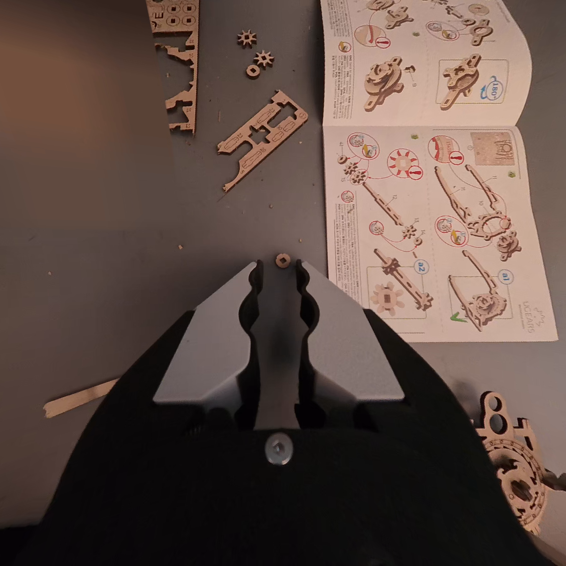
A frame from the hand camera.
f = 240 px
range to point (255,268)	12cm
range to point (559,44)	19cm
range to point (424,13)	18cm
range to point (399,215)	16cm
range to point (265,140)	17cm
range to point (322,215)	16cm
